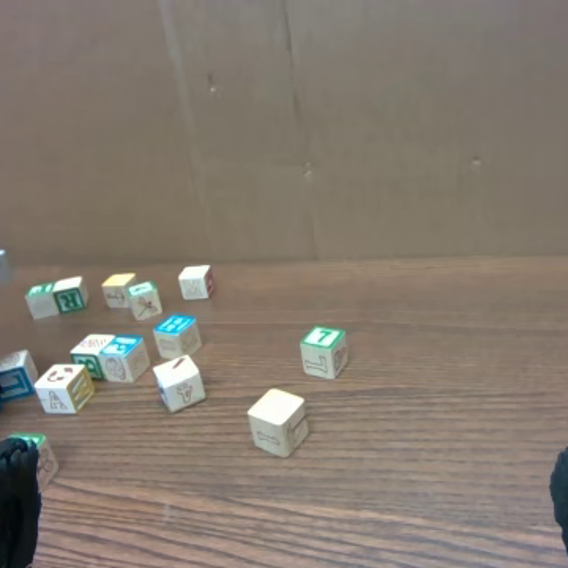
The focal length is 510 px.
- the soccer-ball block near (322,344) or the pale cube near (276,415) nearest fingertips: the pale cube
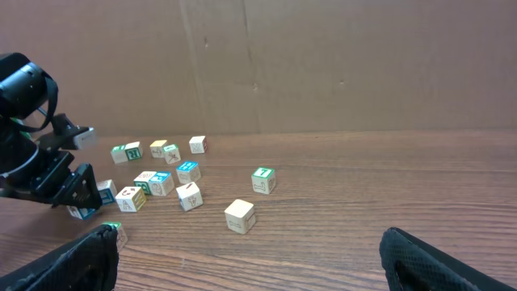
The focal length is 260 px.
- the soccer-ball block near (262,177) or the pale cube near (239,212) nearest fingertips: the pale cube
